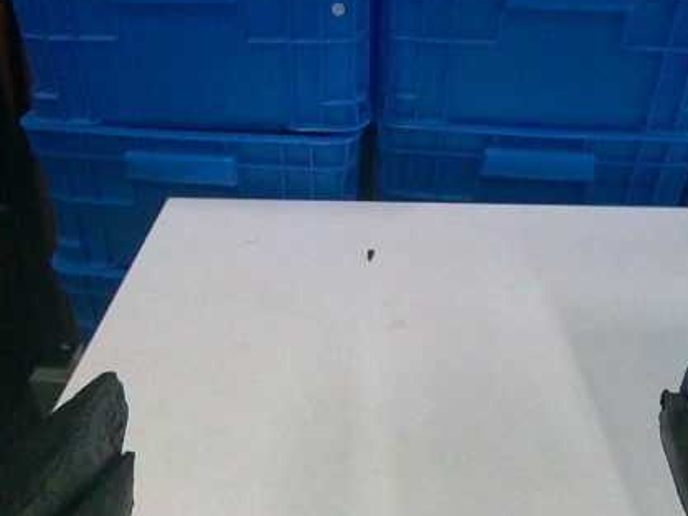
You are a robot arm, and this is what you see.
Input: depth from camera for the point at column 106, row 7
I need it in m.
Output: Looks like 0.535 meters.
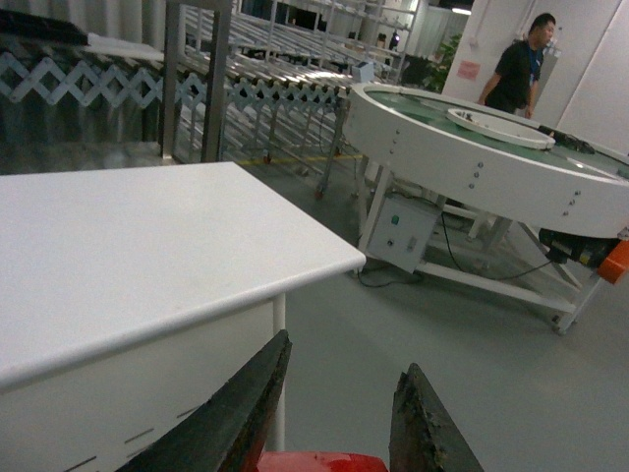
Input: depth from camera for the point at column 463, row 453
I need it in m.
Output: Looks like 0.067 meters.
